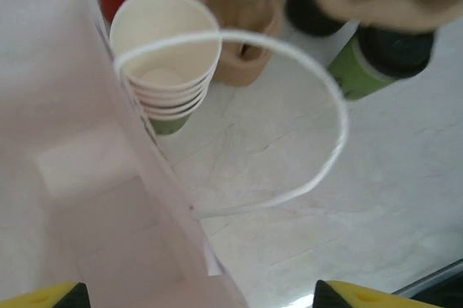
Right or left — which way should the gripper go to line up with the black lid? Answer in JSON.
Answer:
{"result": "right"}
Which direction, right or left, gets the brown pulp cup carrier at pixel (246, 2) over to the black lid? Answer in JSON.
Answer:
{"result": "right"}
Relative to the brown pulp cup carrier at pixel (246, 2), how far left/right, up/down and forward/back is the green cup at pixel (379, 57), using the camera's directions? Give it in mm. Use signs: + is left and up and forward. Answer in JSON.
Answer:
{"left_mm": -137, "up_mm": -74, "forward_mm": -30}
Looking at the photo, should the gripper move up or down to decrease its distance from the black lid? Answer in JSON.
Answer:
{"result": "up"}
